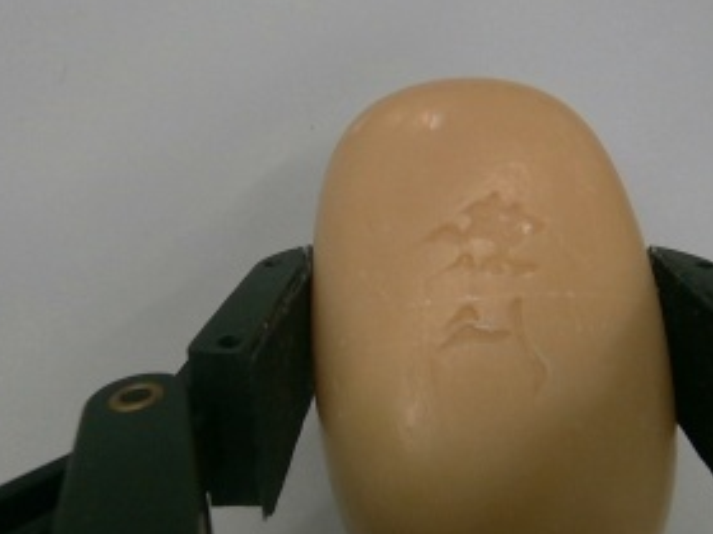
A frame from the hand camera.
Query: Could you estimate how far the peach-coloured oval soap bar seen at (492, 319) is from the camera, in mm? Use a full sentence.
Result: The distance between the lens and the peach-coloured oval soap bar seen at (492, 319) is 74 mm.
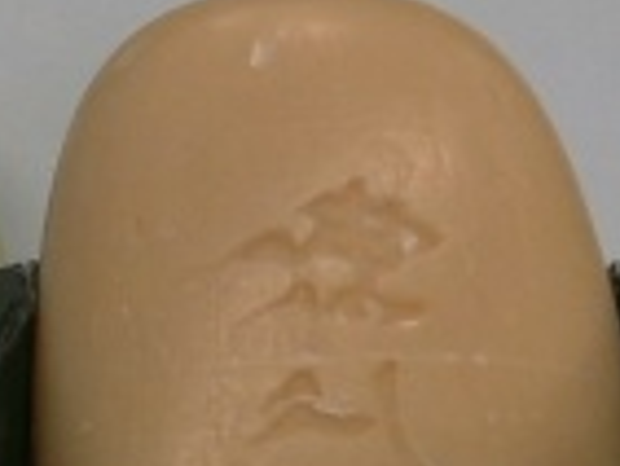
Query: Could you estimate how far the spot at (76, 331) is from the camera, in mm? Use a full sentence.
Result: The distance between the lens and the spot at (76, 331) is 80 mm.
